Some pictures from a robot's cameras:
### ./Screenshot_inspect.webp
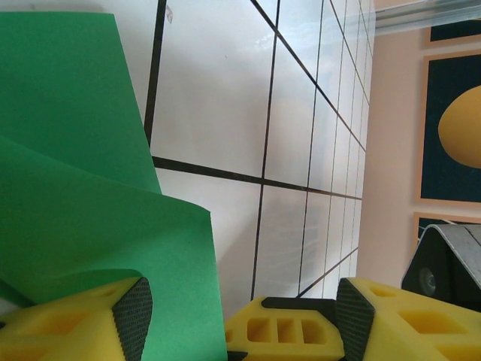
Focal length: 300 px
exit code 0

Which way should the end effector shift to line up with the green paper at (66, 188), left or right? Left
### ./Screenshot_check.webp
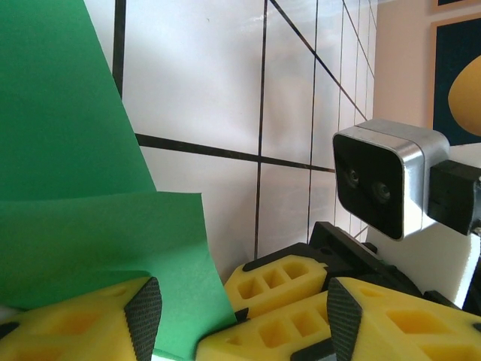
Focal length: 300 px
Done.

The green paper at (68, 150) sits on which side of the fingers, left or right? Left
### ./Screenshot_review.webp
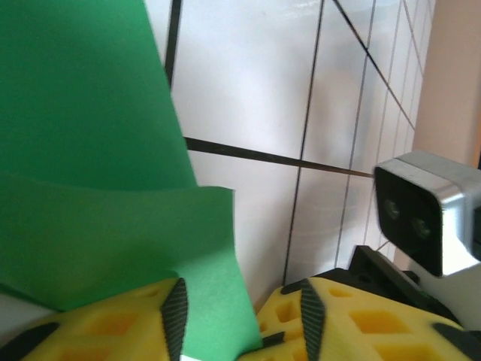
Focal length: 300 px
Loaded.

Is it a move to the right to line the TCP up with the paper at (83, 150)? No
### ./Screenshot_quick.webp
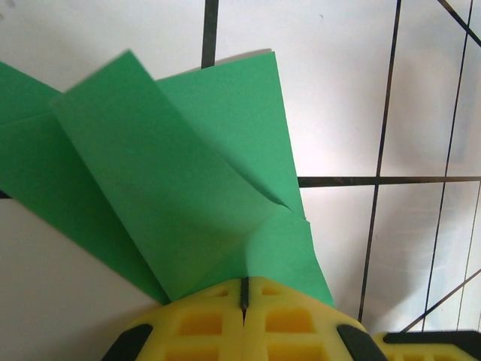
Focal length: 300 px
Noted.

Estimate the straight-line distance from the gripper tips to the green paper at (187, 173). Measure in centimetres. 4.4 cm
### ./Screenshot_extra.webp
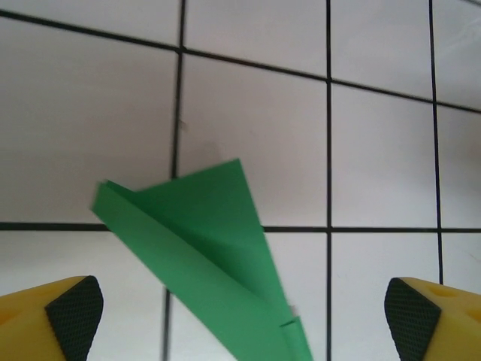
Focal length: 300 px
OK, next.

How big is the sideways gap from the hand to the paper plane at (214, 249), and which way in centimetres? 1.5 cm to the left
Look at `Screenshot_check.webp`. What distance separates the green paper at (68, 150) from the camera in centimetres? 8.0 cm
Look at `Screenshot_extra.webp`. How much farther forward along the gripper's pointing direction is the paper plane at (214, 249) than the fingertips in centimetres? 5.7 cm
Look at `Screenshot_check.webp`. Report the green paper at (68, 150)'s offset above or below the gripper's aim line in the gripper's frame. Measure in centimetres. 4.5 cm up
